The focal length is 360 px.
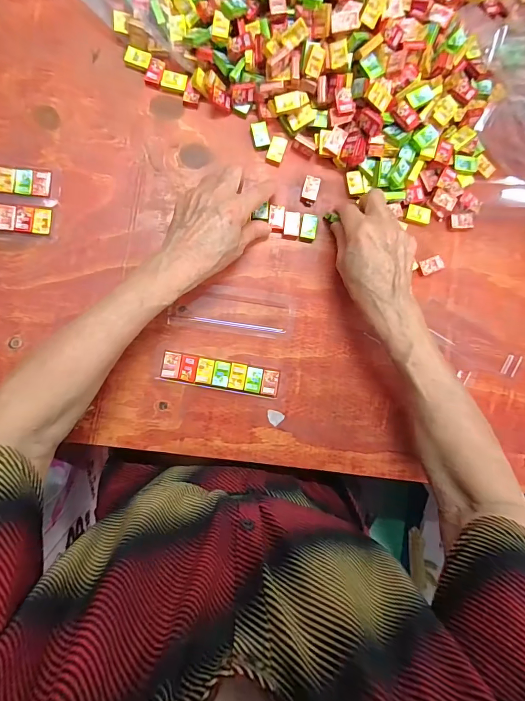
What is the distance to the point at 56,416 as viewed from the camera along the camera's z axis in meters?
0.287

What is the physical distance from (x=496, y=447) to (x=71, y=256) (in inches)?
17.14

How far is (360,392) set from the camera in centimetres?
40.3

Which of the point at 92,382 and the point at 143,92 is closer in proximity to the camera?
the point at 92,382

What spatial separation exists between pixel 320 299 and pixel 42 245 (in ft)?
0.964

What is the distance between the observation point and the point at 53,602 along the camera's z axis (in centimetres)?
22.8

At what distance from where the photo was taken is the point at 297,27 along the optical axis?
0.329m

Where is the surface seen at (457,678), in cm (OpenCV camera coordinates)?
(10.6, 17.7, 22.0)

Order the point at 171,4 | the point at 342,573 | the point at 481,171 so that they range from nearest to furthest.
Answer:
1. the point at 342,573
2. the point at 171,4
3. the point at 481,171

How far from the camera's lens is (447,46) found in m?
0.370

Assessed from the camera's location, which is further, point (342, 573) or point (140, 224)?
point (140, 224)

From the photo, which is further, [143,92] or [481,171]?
[481,171]

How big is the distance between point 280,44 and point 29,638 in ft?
1.634

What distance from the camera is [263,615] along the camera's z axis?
0.249 m

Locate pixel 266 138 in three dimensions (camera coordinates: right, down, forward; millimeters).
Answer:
(4, -229, 374)

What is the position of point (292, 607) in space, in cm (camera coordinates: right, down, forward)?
(1.8, 16.6, 25.5)

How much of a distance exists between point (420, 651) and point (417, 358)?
0.202 metres

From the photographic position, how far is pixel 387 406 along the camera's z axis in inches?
16.02

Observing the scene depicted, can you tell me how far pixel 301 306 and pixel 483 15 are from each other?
0.400m

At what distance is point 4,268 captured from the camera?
0.349 m

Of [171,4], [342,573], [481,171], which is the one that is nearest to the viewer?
[342,573]

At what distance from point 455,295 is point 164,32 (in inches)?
16.25

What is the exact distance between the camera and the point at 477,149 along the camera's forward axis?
40.5 centimetres
